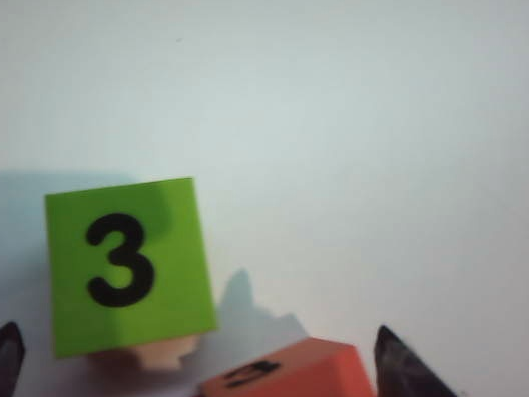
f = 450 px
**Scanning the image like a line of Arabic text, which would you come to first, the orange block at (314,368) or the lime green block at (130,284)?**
the orange block

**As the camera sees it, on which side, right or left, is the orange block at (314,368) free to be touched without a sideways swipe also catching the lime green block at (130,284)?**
right

